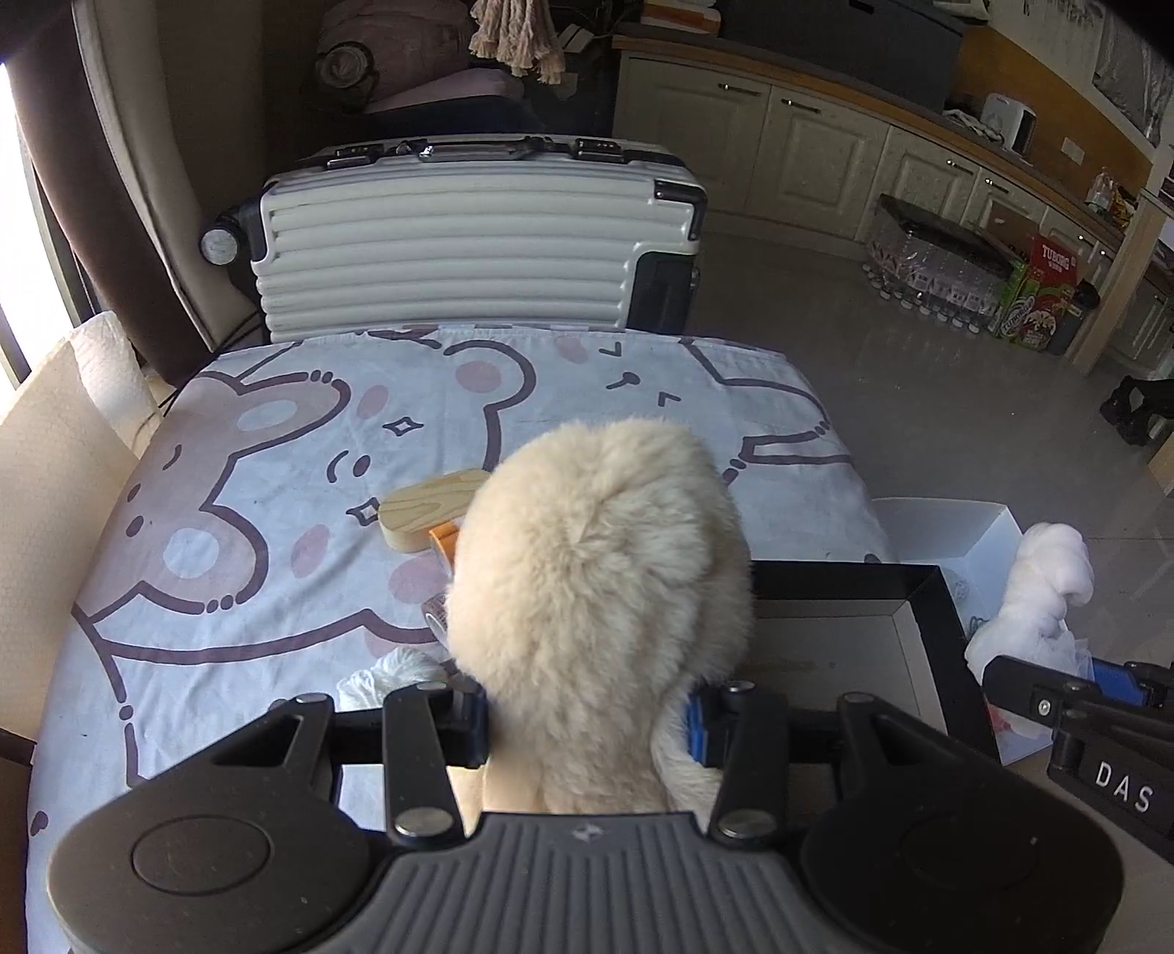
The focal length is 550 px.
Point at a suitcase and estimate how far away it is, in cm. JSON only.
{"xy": [532, 230], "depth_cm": 48.4}
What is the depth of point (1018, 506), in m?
0.758
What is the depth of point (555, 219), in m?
0.477
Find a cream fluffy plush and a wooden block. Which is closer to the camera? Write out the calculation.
Cream fluffy plush: at (601, 588), depth ≈ 11.1 cm
Wooden block: at (417, 508), depth ≈ 38.6 cm
Compare the depths: 11.1 < 38.6
Answer: cream fluffy plush
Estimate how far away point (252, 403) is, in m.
0.481
